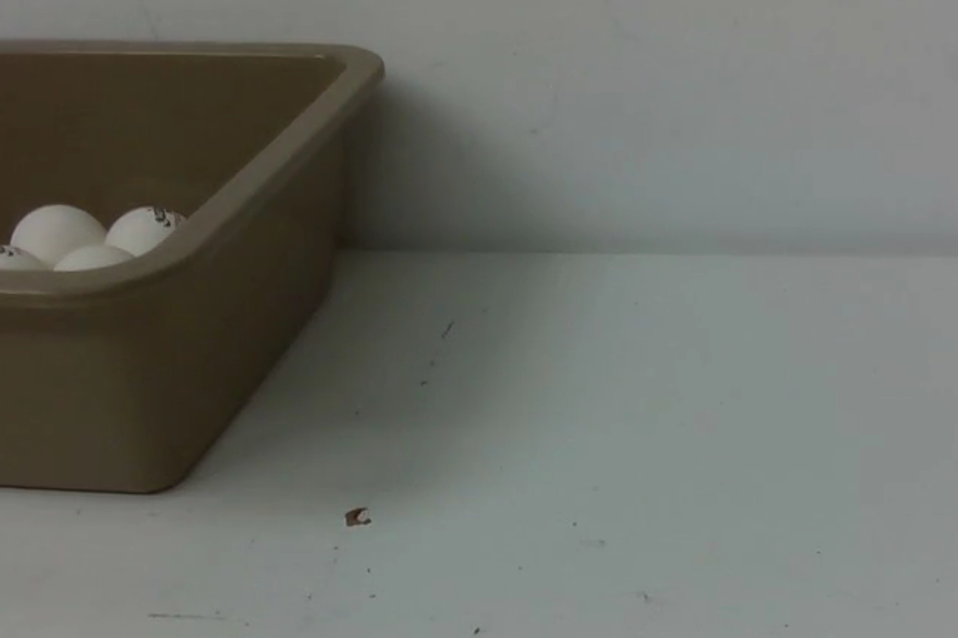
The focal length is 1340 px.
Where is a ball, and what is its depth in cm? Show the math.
Location: (58, 229)
Opposite edges: (20, 248), (91, 215)
Apparent size = √((91 − 20)² + (248 − 215)²) = 78 px
Real size ≈ 3.1 cm
Depth = focal length × real size / apparent size = 1340 × 3.1 / 78 = 53.3 cm
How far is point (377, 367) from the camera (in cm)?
51.7
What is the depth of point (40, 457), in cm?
43.6
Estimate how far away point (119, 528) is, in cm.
43.4
